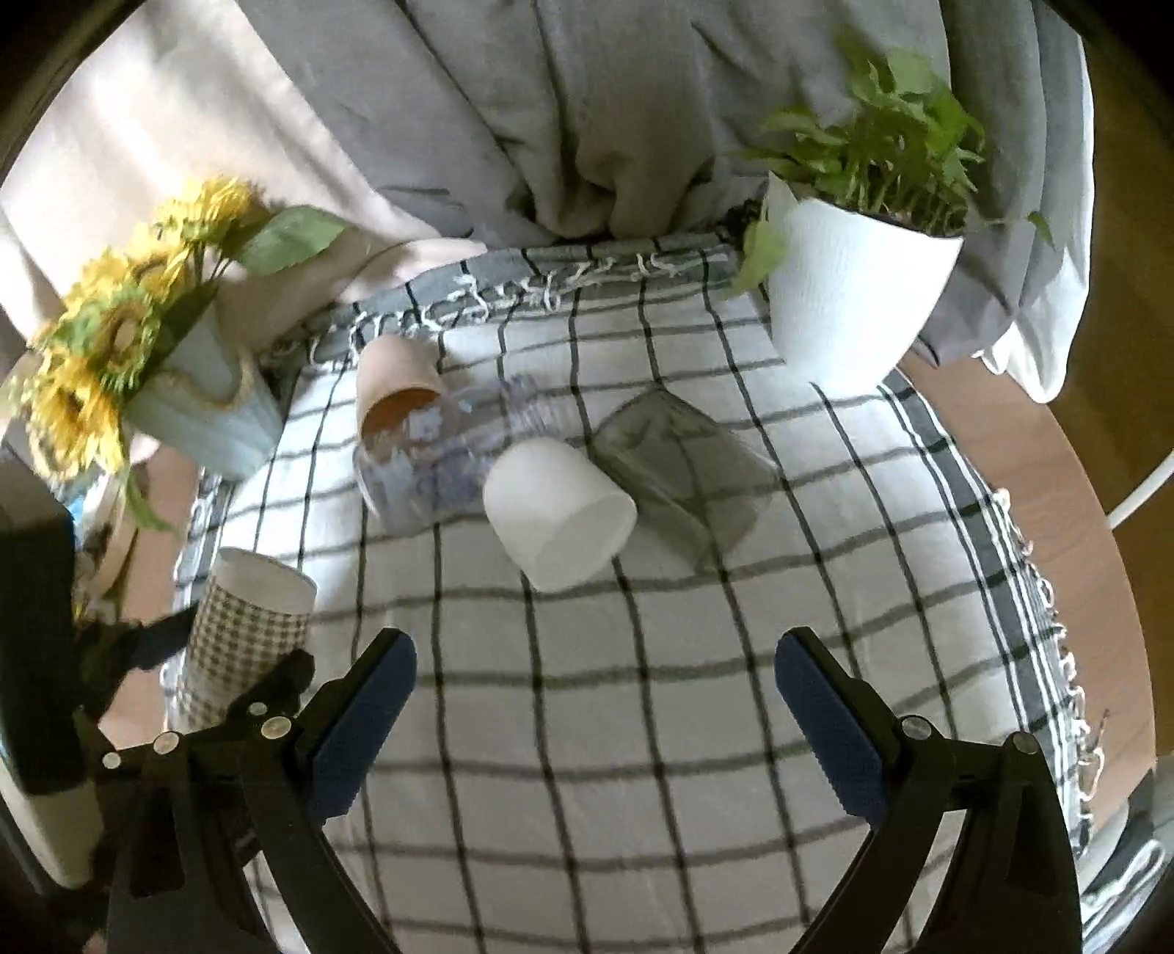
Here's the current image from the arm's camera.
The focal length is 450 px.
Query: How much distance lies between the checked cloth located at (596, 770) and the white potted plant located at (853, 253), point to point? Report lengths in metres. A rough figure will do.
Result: About 0.32 m
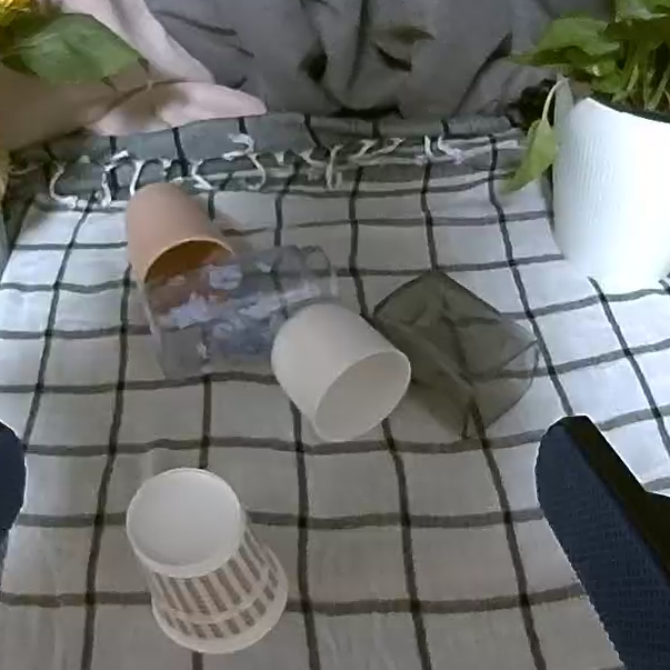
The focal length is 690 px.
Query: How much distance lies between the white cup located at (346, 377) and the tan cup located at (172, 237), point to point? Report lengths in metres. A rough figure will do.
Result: About 0.16 m
